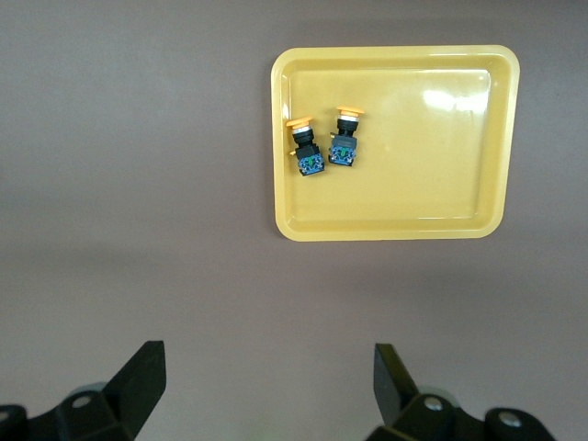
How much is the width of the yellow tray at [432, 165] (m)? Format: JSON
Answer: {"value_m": 0.334}
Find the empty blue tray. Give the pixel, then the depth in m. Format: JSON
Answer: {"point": null, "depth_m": null}
